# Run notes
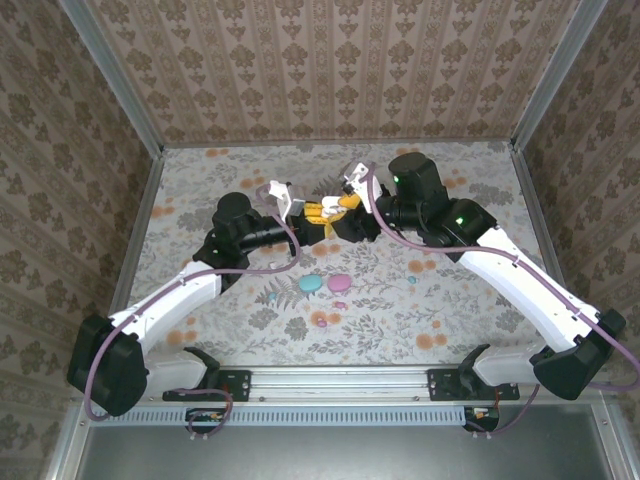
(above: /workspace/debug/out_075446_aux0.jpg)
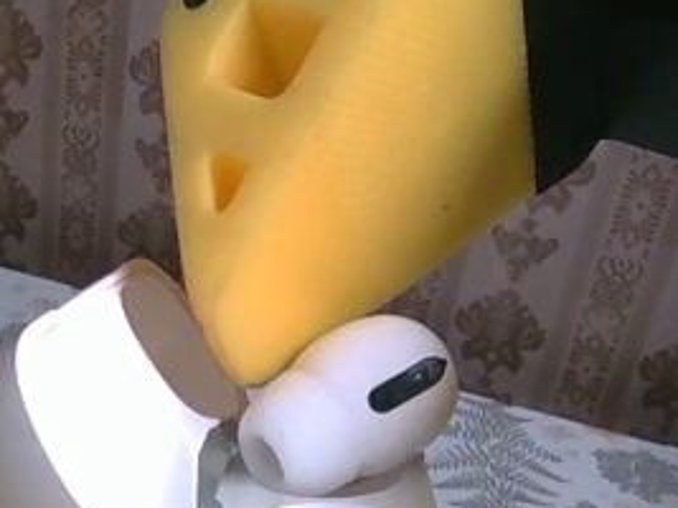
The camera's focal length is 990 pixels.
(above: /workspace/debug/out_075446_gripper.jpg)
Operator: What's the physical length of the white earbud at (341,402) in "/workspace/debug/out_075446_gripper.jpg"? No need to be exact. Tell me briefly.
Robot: 2 centimetres.
